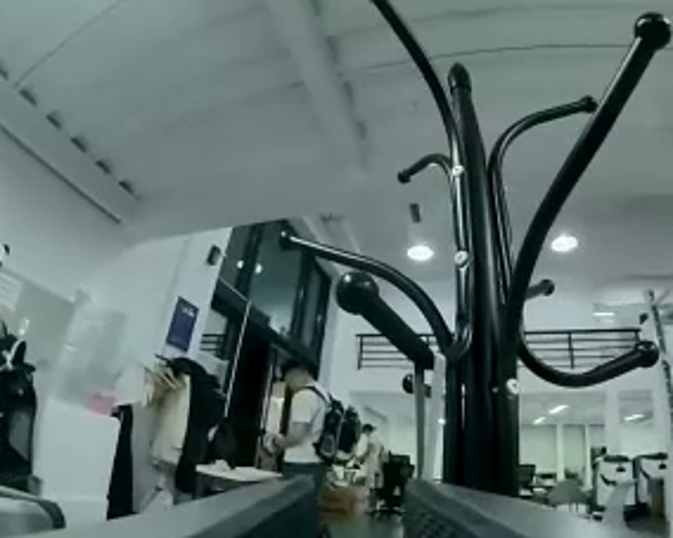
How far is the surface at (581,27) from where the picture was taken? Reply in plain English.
The camera is separated from the surface at (581,27) by 120.8 centimetres.
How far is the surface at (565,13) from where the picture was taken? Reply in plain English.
The camera is separated from the surface at (565,13) by 118.0 centimetres.
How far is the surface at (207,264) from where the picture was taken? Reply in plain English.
The camera is separated from the surface at (207,264) by 359.1 centimetres.
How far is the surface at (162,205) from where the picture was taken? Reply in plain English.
The camera is separated from the surface at (162,205) by 262.7 centimetres.
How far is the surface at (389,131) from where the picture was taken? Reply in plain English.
The camera is separated from the surface at (389,131) by 192.7 centimetres.
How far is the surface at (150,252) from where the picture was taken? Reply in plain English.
The camera is separated from the surface at (150,252) by 295.1 centimetres.
